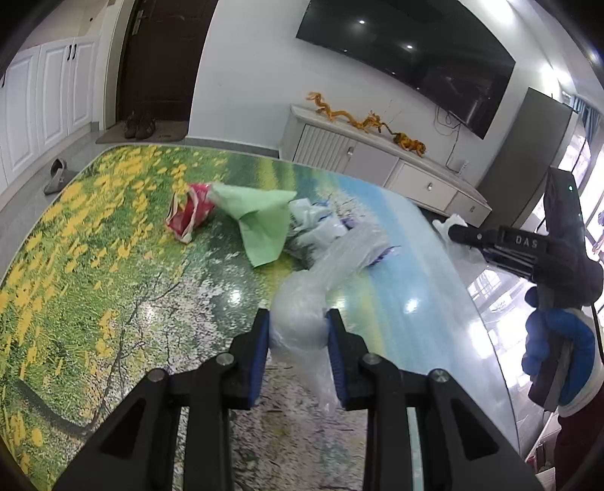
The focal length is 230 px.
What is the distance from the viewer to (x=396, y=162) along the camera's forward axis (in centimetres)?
118.6

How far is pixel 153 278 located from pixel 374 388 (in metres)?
0.169

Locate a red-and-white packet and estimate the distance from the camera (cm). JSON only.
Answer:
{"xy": [189, 213], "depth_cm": 18.5}

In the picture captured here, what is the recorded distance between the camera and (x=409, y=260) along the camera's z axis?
10.83 inches

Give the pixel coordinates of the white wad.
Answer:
(447, 223)

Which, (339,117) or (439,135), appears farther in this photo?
(439,135)

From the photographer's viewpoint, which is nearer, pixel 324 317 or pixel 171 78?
pixel 324 317

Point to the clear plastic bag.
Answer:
(302, 314)

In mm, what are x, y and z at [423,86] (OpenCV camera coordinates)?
(784, -1052, 1008)

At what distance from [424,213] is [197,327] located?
1.894 metres

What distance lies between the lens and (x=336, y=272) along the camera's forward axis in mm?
130

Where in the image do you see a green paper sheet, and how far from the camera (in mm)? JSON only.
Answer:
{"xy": [261, 219], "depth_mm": 196}

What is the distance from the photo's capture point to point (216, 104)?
1.100 metres

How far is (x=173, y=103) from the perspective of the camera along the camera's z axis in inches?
57.28

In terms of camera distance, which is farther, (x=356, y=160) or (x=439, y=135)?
(x=439, y=135)

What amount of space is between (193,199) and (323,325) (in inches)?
5.98

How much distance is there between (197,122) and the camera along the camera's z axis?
1.168m

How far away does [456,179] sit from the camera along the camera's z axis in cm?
137.7

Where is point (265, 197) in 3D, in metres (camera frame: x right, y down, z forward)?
(-0.030, -0.051, 0.202)

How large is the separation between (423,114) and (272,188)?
1.542m

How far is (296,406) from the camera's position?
0.126m
